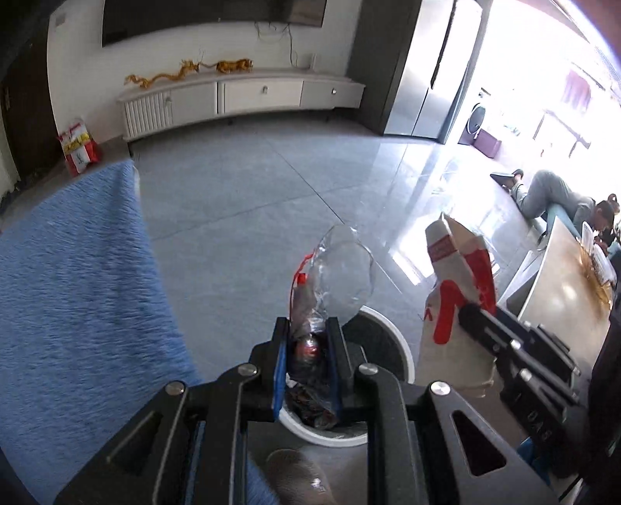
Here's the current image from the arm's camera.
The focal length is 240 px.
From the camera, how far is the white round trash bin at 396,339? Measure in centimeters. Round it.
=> 38
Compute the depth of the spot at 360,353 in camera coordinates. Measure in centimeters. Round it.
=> 9
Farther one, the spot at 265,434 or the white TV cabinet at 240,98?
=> white TV cabinet at 240,98
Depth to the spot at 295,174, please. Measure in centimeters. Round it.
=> 111
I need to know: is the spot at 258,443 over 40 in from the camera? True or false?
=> false
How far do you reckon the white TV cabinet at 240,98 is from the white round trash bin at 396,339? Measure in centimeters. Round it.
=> 157
